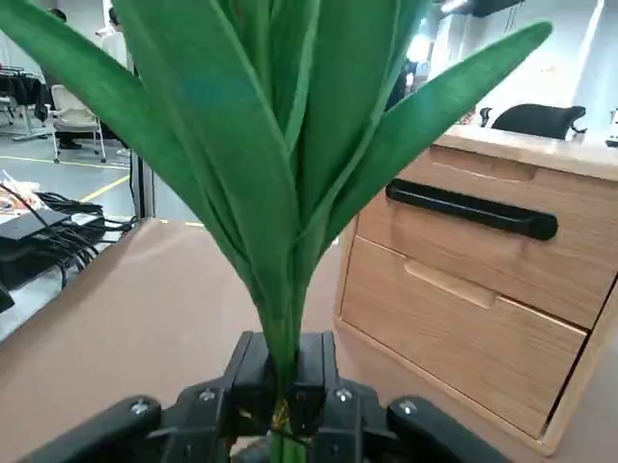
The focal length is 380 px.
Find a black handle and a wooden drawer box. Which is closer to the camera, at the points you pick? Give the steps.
Black handle: at (539, 226), depth ≈ 38.0 cm
Wooden drawer box: at (507, 356), depth ≈ 43.6 cm
Compare the depths: 38.0 < 43.6
Closer: black handle
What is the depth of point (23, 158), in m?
4.228
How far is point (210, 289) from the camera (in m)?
0.675
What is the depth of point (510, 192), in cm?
40.1
